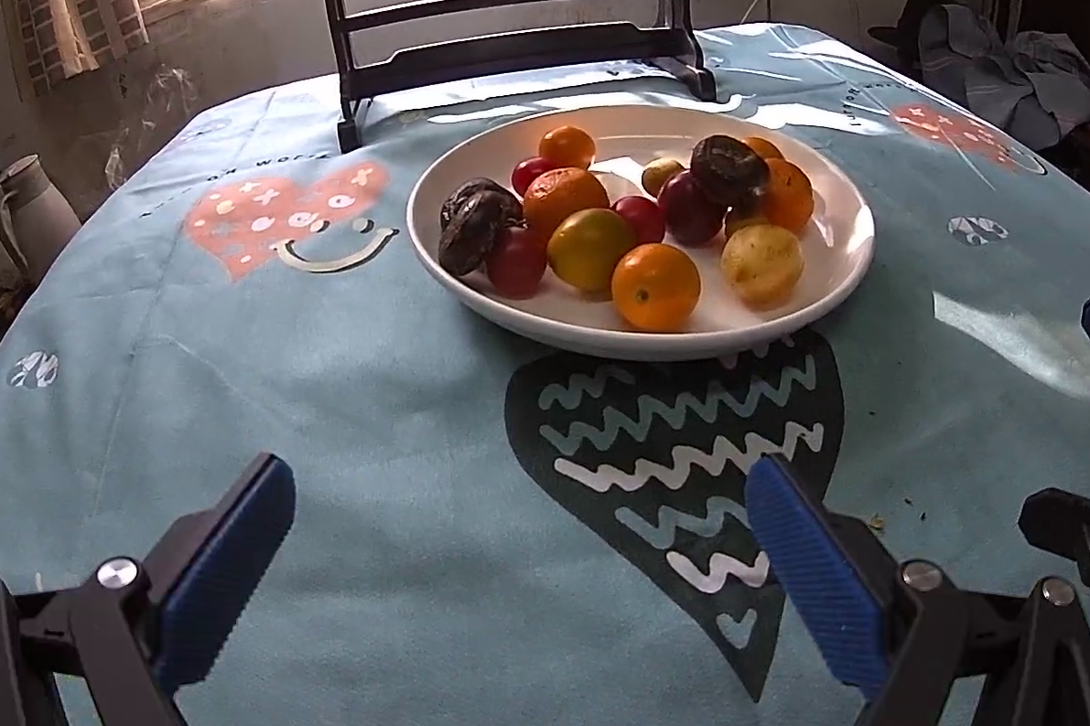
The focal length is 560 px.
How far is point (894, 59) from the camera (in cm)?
104.5
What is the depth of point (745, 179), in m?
0.253
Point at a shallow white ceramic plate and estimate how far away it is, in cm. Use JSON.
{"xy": [632, 135], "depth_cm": 39.2}
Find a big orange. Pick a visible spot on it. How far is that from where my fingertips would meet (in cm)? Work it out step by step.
Where the fingertips would meet: pixel (517, 442), depth ≈ 13.1 cm
Big orange: pixel (657, 283), depth ≈ 22.4 cm
Forward = object depth − fingertip depth = 22.4 − 13.1 = 9.3 cm
Right of the fingertips ≈ 5.7 cm
Down from the fingertips ≈ -4.0 cm
Straight-line distance = √(forward² + right² + down²) = √(9.3² + 5.7² + (-4.0)²) = 11.6 cm
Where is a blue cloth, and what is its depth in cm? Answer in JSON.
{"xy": [495, 643], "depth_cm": 15.1}
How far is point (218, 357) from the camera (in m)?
0.259
